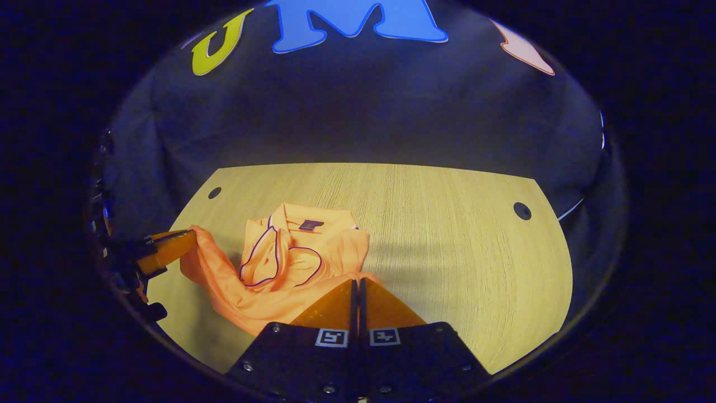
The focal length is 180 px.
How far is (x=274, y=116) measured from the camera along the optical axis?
37.2 cm

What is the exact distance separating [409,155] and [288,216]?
1.073ft

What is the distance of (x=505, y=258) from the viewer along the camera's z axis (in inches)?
8.73

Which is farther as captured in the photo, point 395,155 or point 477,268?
point 395,155

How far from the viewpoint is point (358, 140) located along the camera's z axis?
1.345 ft

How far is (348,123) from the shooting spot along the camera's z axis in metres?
0.376

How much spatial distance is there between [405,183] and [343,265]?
0.250 m

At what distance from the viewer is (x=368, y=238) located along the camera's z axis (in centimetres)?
29.7

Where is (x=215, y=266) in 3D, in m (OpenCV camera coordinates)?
(-0.207, 0.098, 0.182)

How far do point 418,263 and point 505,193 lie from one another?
1.012ft

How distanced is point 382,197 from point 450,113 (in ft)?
0.857

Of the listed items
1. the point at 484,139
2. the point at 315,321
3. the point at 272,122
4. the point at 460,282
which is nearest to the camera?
the point at 315,321

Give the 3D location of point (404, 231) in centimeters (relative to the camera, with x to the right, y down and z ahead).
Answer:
(7.9, 5.0, 30.4)

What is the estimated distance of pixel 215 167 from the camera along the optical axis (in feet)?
1.765

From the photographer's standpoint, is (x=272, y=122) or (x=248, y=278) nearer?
(x=248, y=278)

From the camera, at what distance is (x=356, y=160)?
464mm

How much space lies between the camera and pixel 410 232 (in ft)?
0.985

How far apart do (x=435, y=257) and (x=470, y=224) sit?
0.363 feet

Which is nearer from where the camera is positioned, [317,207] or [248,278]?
[248,278]

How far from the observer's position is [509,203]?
30.9cm

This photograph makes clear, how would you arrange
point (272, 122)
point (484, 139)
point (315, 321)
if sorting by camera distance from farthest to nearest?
point (272, 122)
point (484, 139)
point (315, 321)

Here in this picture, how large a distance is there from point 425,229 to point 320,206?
0.215 m

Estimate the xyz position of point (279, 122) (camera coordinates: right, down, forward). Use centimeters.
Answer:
(-20.5, -24.7, 38.7)
